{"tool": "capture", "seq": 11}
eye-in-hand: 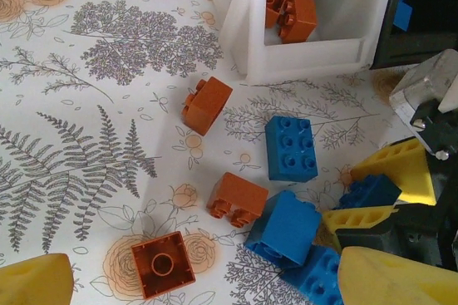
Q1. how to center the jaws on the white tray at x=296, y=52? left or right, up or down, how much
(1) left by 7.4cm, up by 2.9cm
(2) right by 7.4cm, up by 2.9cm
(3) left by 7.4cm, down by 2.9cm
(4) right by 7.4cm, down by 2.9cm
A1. 2

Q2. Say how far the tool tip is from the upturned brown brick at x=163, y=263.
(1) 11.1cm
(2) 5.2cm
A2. 1

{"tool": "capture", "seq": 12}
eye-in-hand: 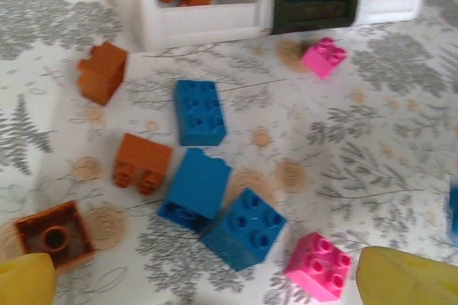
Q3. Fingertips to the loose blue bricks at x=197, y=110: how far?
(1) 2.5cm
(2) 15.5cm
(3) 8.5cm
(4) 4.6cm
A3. 2

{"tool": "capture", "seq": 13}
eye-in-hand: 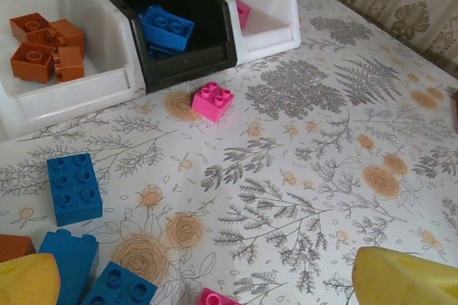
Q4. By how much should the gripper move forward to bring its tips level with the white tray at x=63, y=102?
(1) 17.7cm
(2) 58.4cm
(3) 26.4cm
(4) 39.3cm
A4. 1

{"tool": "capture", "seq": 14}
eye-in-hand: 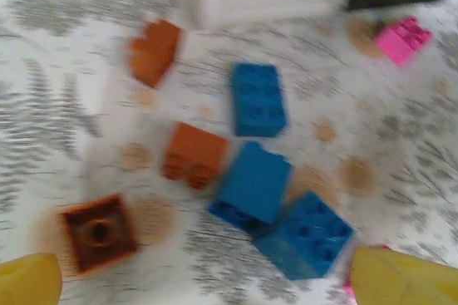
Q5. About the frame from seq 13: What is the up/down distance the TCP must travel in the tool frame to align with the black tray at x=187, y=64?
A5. Up by 0.4cm

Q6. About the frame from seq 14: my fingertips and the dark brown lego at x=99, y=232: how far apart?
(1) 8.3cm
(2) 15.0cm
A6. 1

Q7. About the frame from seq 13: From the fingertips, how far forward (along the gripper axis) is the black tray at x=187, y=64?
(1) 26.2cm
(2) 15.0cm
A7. 1

